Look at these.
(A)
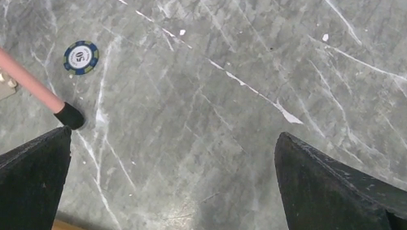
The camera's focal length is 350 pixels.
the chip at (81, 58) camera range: 37.0 centimetres
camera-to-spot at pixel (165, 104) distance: 34.6 centimetres
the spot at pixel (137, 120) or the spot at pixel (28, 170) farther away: The spot at pixel (137, 120)
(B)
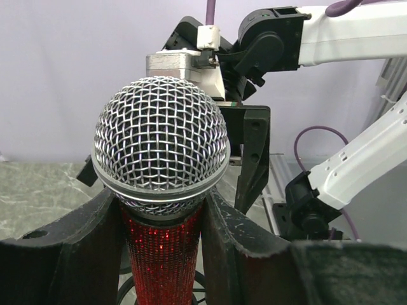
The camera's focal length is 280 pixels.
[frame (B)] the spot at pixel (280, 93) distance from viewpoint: 67.5 centimetres
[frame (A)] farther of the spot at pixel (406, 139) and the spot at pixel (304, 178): The spot at pixel (406, 139)
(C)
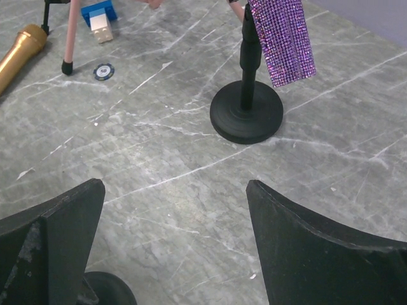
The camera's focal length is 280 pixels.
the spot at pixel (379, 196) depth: 36.3 centimetres
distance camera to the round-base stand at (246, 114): 41.3 centimetres
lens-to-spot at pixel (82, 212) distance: 11.6 centimetres
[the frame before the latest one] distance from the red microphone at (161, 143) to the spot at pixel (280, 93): 63.2 centimetres
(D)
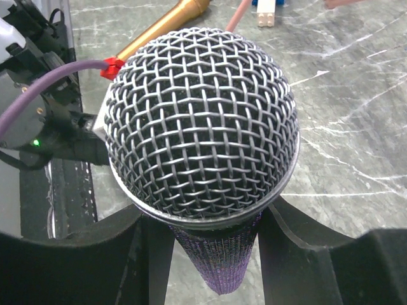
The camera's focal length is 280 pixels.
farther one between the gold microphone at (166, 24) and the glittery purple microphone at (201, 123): The gold microphone
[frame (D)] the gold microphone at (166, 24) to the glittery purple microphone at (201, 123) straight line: 52.5 centimetres
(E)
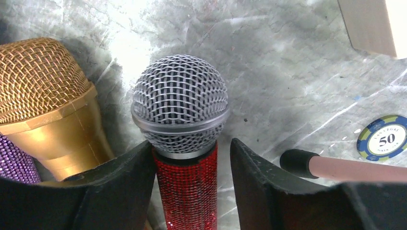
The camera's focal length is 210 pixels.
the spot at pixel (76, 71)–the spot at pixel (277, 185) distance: 10.8 centimetres
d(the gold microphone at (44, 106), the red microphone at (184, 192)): 8.1 centimetres
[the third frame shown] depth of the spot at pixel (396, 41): 46.6 centimetres
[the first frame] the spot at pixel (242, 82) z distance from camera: 34.2 centimetres
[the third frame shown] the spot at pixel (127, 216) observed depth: 37.7 centimetres
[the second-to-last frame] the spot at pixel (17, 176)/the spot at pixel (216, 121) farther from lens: The spot at pixel (17, 176)
